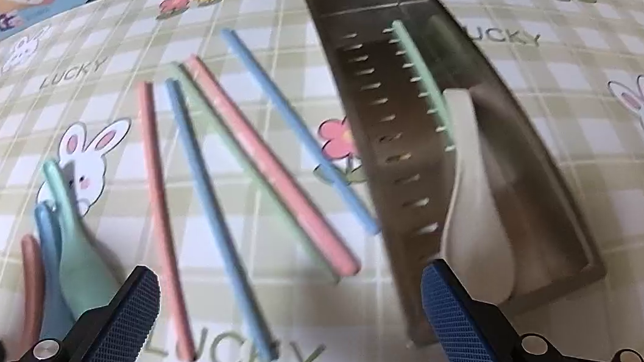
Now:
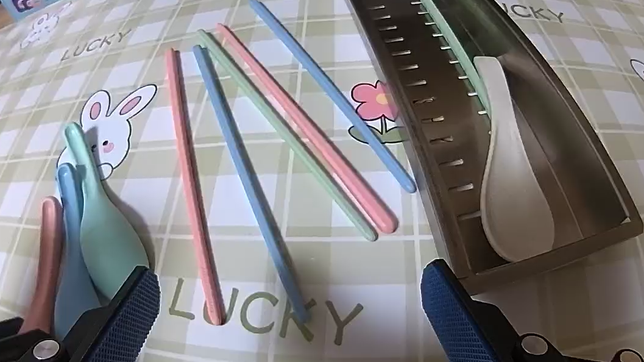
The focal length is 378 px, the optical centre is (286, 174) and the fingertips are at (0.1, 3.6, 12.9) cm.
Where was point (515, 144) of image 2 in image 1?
[480, 182]
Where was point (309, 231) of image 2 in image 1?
[275, 273]
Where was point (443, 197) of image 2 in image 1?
[405, 239]
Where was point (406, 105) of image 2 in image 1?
[369, 144]
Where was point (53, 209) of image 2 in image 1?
[31, 248]
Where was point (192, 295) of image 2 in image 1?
[166, 334]
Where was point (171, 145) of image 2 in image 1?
[144, 184]
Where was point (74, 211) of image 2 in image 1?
[52, 249]
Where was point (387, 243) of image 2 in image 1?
[349, 285]
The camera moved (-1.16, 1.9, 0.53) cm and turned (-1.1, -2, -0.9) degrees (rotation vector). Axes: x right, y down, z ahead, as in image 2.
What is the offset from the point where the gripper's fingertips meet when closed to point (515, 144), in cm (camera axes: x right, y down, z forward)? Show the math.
In image 1: (480, 182)
Lens distortion: too large to triangulate
Depth ≈ 16.1 cm
Right of the camera ≈ 11.3 cm
Down from the camera ≈ -1.4 cm
From the fingertips = (right, down, depth) - fingertips = (11.3, -1.4, 16.1) - (0.1, 3.6, 12.9) = (11.2, -5.0, 3.2) cm
Between the fingers? no
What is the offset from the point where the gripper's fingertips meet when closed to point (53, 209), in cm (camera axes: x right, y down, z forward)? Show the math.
In image 1: (31, 248)
Lens distortion: too large to triangulate
Depth ≈ 21.0 cm
Right of the camera ≈ -15.1 cm
Down from the camera ≈ 2.3 cm
From the fingertips = (right, down, depth) - fingertips = (-15.1, 2.3, 21.0) - (0.1, 3.6, 12.9) = (-15.2, -1.3, 8.1) cm
Between the fingers? no
